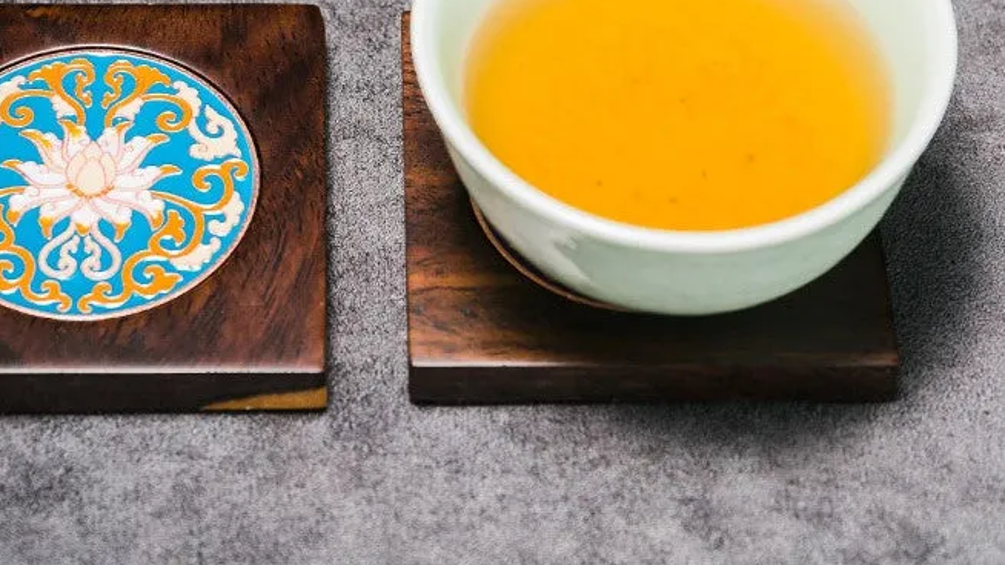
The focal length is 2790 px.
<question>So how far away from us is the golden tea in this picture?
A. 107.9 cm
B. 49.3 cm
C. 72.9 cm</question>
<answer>B</answer>
